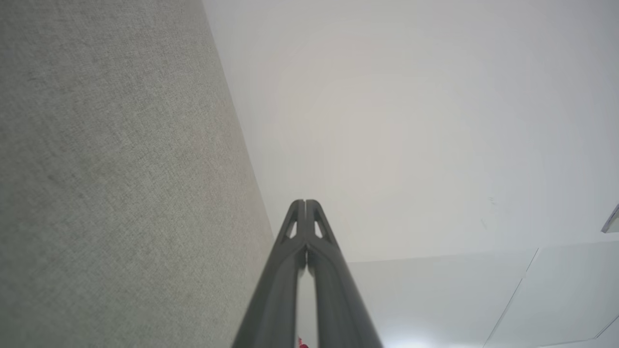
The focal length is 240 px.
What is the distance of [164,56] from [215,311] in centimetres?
26.0

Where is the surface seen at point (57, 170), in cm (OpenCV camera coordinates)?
(-13.5, -0.8, 12.0)

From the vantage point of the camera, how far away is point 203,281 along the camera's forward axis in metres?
0.231

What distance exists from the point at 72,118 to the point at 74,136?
1.0cm

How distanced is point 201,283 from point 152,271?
65 mm

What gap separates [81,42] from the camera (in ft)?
0.451

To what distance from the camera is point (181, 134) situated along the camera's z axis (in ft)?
0.736

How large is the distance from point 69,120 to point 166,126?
80 mm

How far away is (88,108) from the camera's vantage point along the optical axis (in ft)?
0.457

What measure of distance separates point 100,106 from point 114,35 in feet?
0.196

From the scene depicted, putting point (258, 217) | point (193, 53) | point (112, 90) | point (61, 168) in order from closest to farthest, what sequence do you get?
point (61, 168) < point (112, 90) < point (193, 53) < point (258, 217)

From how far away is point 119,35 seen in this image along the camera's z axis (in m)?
0.166

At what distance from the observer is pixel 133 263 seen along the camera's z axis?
0.522ft

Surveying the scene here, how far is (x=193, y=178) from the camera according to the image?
0.772 feet

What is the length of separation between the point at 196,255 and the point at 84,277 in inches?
3.89

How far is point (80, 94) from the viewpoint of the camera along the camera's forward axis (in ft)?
0.443

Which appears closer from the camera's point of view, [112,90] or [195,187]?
[112,90]

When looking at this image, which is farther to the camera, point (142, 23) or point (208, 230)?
point (208, 230)

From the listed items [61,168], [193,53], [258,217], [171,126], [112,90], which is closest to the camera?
[61,168]

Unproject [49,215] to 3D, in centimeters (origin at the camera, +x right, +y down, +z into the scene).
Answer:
(-13.4, 1.6, 11.5)

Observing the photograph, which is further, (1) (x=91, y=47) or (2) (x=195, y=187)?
(2) (x=195, y=187)

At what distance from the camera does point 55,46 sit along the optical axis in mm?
122

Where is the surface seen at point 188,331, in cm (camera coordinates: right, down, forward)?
(-10.7, 13.1, 20.5)
